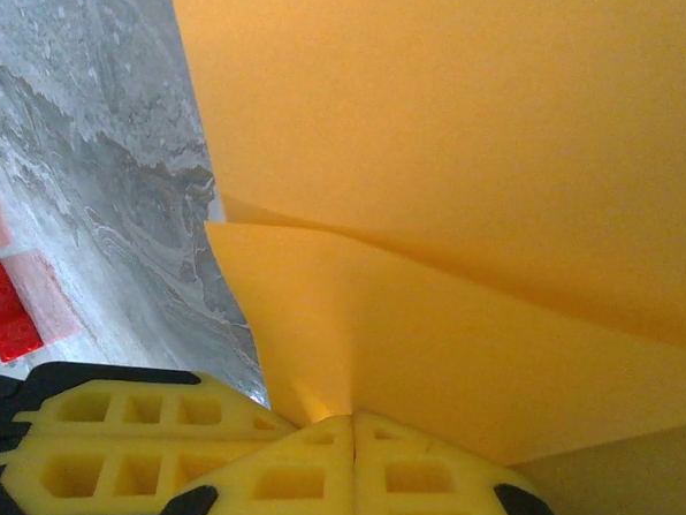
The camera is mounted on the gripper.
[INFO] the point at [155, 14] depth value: 9.3cm
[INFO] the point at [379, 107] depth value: 6.3cm
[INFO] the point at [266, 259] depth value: 9.2cm
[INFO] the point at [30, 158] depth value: 20.2cm
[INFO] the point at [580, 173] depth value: 4.7cm
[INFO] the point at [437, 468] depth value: 6.9cm
